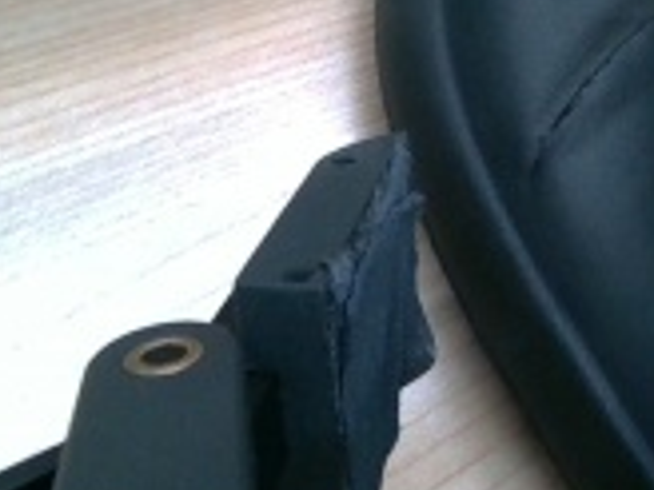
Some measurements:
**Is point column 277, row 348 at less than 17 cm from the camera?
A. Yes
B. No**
A. Yes

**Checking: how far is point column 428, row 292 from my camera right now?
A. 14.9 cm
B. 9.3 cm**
A. 14.9 cm

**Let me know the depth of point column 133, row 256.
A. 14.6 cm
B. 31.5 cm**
A. 14.6 cm

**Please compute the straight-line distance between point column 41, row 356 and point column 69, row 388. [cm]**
0.6 cm

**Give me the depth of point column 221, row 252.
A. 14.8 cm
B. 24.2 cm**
A. 14.8 cm

